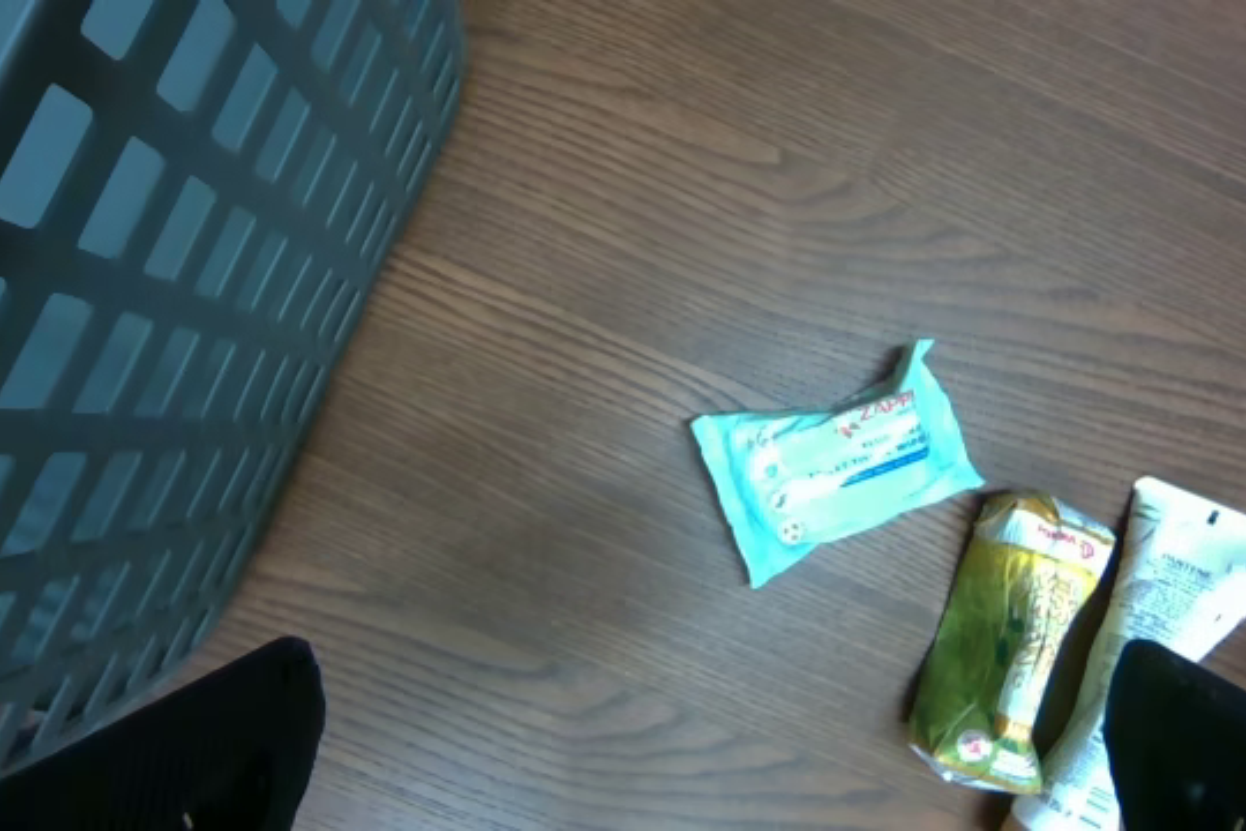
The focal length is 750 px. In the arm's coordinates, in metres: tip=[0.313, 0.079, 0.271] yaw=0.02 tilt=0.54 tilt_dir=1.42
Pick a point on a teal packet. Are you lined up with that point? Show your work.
Teal packet: at (820, 474)
Going straight down, the gripper lands at: (641, 529)
Gap right in the picture ≈ 0.082 m
Gap up in the picture ≈ 0.028 m
Picture right, in the arm's axes = (cos(yaw), sin(yaw)) = (cos(0.02), sin(0.02)) = (1.000, 0.020)
Picture up, in the arm's axes = (-sin(yaw), cos(yaw)) = (-0.020, 1.000)
Move = gap right · picture right + gap up · picture up = 0.082 · (1.000, 0.020) + 0.028 · (-0.020, 1.000) = (0.081, 0.030) m
Target = tip + move = (0.313, 0.079) + (0.081, 0.030) = (0.394, 0.109) m
Distance to move = √(0.081² + 0.030²) = 0.086 m
Lined up (within 0.02 m)? 0.086 ≥ 0.02, so no
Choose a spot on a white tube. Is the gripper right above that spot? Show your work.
White tube: at (1210, 562)
Going straight down, the gripper lands at: (641, 529)
Gap right in the picture ≈ 0.272 m
Gap up in the picture ≈ -0.011 m
Picture right, in the arm's axes = (cos(yaw), sin(yaw)) = (cos(0.02), sin(0.02)) = (1.000, 0.020)
Picture up, in the arm's axes = (-sin(yaw), cos(yaw)) = (-0.020, 1.000)
Move = gap right · picture right + gap up · picture up = 0.272 · (1.000, 0.020) + (-0.011) · (-0.020, 1.000) = (0.272, -0.006) m
Target = tip + move = (0.313, 0.079) + (0.272, -0.006) = (0.585, 0.073) m
Distance to move = √(0.272² + (-0.006)²) = 0.272 m
Lined up (within 0.02 m)? 0.272 ≥ 0.02, so no
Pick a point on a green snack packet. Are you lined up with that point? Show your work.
Green snack packet: at (1039, 550)
Going straight down, the gripper lands at: (641, 529)
Gap right in the picture ≈ 0.180 m
Gap up in the picture ≈ -0.006 m
Picture right, in the arm's axes = (cos(yaw), sin(yaw)) = (cos(0.02), sin(0.02)) = (1.000, 0.020)
Picture up, in the arm's axes = (-sin(yaw), cos(yaw)) = (-0.020, 1.000)
Move = gap right · picture right + gap up · picture up = 0.180 · (1.000, 0.020) + (-0.006) · (-0.020, 1.000) = (0.180, -0.002) m
Target = tip + move = (0.313, 0.079) + (0.180, -0.002) = (0.493, 0.077) m
Distance to move = √(0.180² + (-0.002)²) = 0.180 m
Lined up (within 0.02 m)? 0.180 ≥ 0.02, so no
